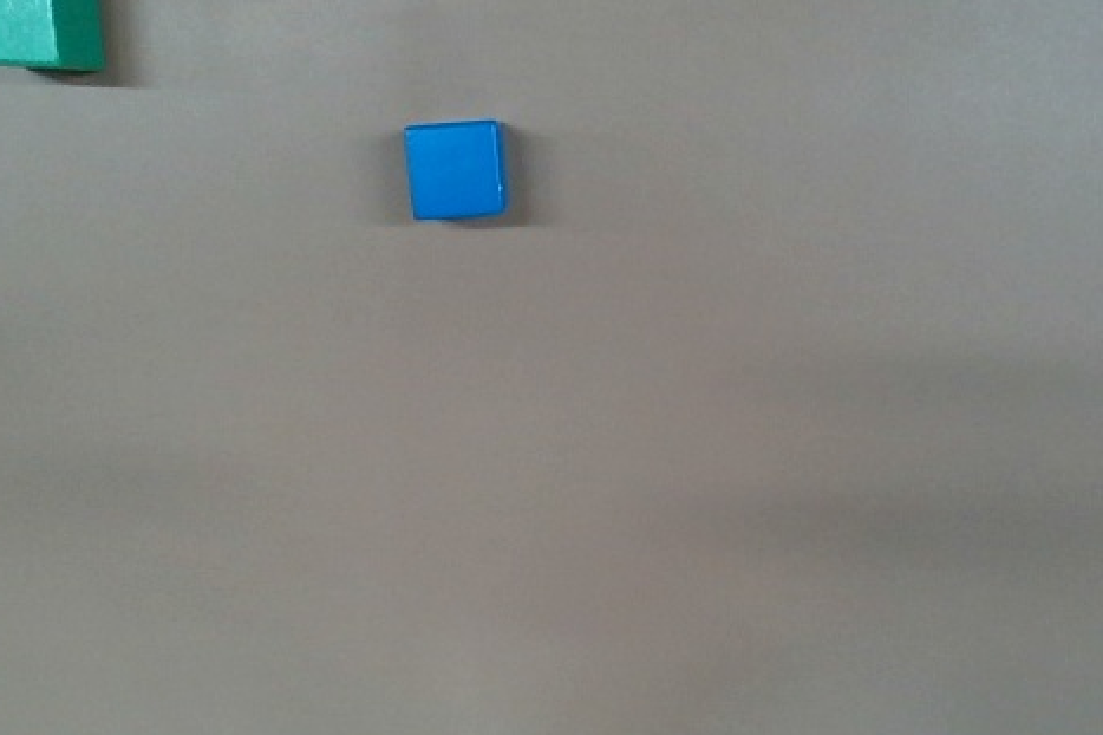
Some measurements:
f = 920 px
**Question:** the blue block located at x=454, y=161, width
**Answer:** 2.0 inches.

**Question:** Depth to the blue block located at x=454, y=161, please.
**Answer:** 19.4 inches.

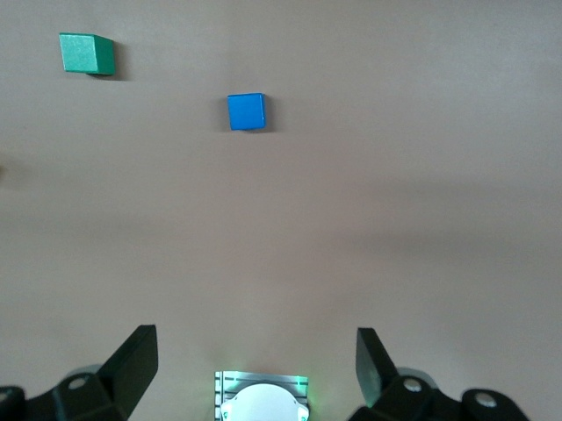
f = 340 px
**Question:** Depth to the blue block located at x=247, y=107, please.
**Answer:** 19.3 inches.

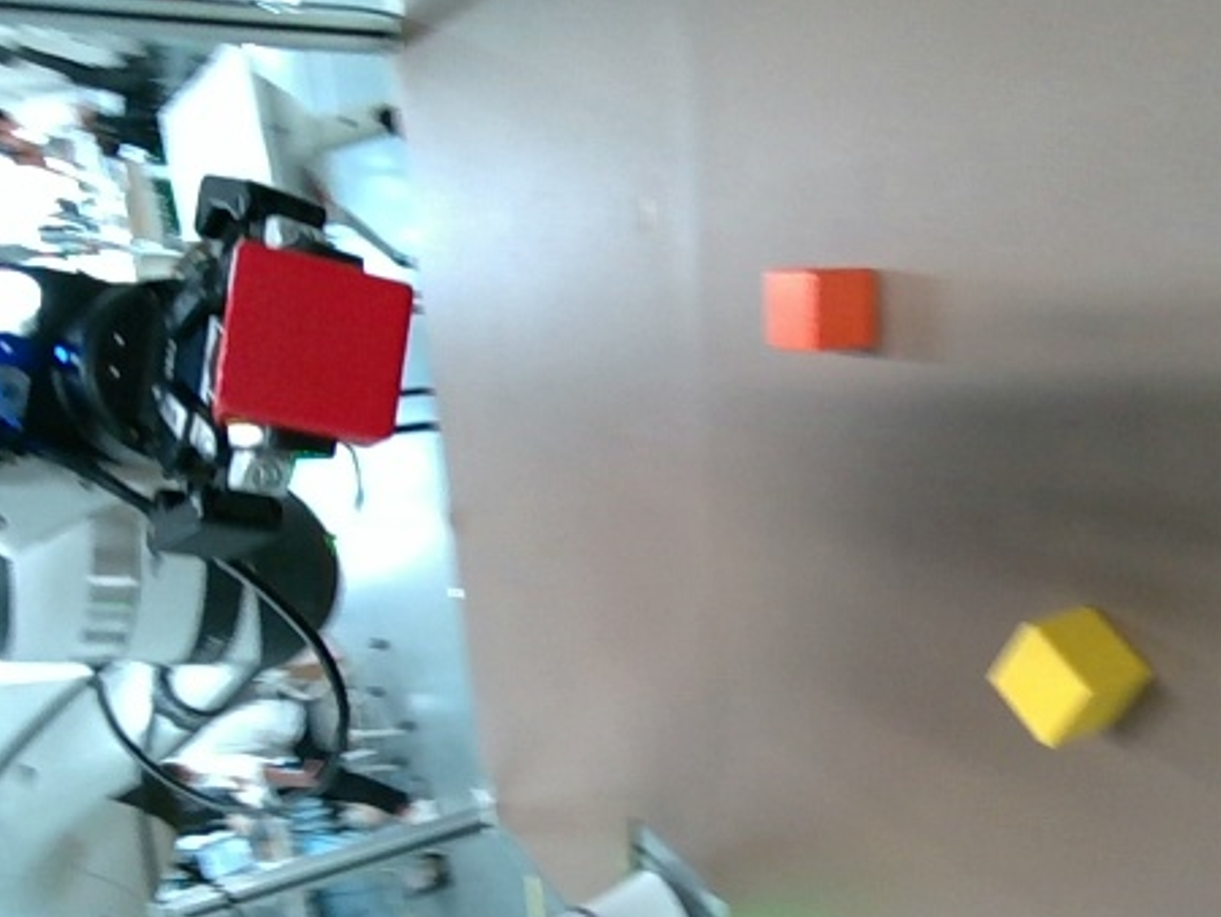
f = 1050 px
**Question:** Depth to the orange cube, please.
**Answer:** 26.0 inches.

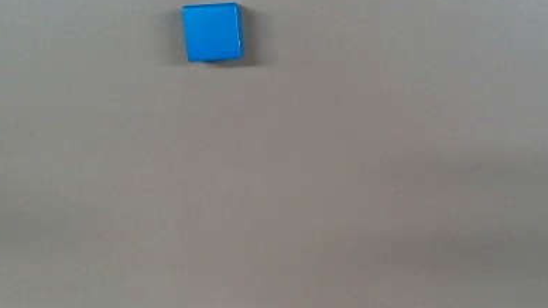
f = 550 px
**Question:** Depth to the blue block located at x=212, y=26, please.
**Answer:** 19.6 inches.

